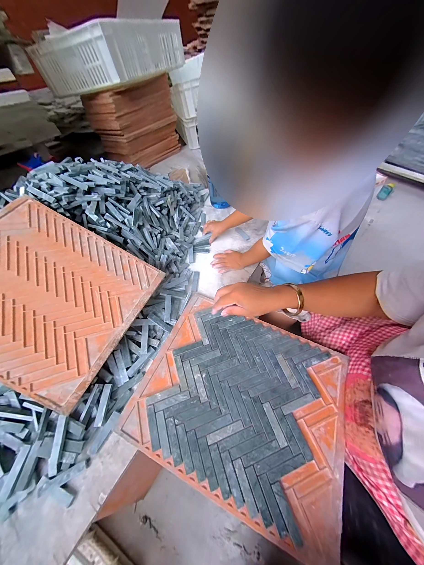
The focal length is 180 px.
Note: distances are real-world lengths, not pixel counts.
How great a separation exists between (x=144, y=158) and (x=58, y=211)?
27.07 inches

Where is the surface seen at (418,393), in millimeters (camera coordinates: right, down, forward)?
(222, 119, 196)

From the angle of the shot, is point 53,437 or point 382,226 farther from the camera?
point 382,226

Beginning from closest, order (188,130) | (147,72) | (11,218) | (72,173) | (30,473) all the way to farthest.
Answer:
(30,473) → (11,218) → (72,173) → (147,72) → (188,130)

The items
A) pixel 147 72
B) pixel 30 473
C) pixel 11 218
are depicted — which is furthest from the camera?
pixel 147 72

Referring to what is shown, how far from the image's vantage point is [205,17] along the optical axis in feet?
5.001

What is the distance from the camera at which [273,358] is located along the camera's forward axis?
0.373 m

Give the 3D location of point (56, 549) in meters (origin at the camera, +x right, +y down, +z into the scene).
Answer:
(-0.205, 0.353, 0.241)

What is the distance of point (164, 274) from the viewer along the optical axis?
424 mm

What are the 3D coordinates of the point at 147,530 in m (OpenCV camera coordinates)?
(-0.187, 0.722, 0.532)

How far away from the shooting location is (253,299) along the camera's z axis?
1.083ft

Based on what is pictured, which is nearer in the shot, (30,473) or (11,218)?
(30,473)

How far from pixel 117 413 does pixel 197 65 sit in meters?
1.891

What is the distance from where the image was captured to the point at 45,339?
1.065 ft

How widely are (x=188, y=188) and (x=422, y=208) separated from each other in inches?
61.83

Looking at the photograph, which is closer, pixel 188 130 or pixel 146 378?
pixel 146 378

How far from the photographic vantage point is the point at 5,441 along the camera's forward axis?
29.7 centimetres

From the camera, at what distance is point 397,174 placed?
1.400m

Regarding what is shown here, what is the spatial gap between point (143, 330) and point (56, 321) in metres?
0.154

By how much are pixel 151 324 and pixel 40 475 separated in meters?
0.276

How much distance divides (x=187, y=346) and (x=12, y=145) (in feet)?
3.132

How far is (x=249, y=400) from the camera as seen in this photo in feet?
1.103

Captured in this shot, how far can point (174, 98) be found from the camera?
3.412 ft
